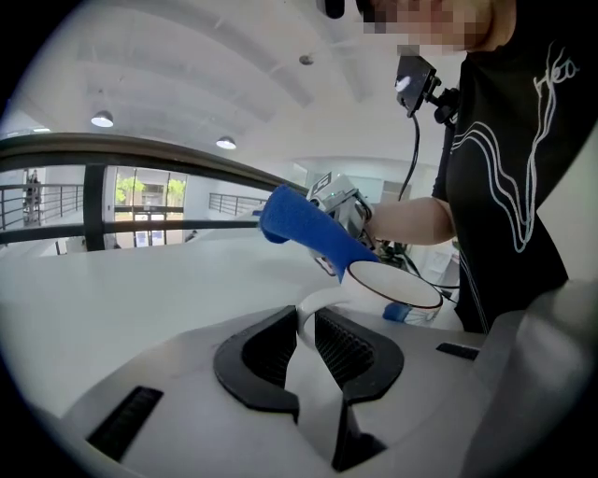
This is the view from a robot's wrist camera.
From the lens, the spot at 193,206 is about 5.61 m away.
From where the picture was taken, the spot at 372,134 is about 2.42 m away.
Depth comparison of the spot at 277,152 and the spot at 405,124: the farther is the spot at 277,152.
The camera depth at the spot at 283,109 is 3.24 m.
Relative to the camera, the spot at 187,197 sits at a depth of 5.29 m.
The distance from the camera to the spot at 366,189 is 4.27 m.
